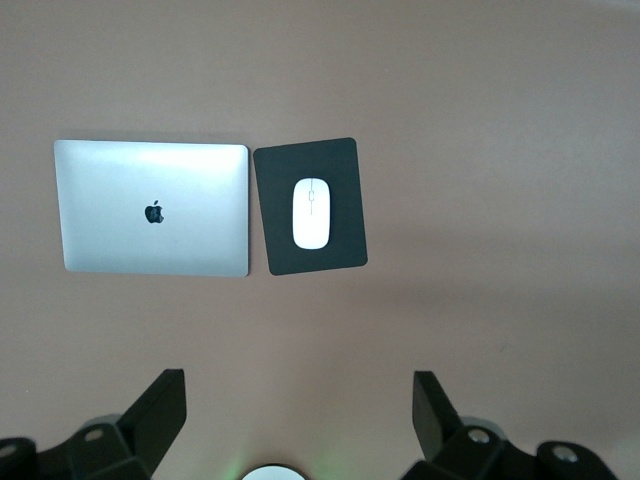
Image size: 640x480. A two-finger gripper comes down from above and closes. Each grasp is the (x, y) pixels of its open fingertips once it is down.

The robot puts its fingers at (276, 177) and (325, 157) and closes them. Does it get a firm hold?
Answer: No

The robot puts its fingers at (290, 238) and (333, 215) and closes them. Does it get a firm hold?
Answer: Yes

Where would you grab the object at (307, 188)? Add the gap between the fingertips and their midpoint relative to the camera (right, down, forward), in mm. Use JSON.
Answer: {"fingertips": [[287, 213], [334, 214]], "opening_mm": 75, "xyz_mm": [-20, -49, 627]}

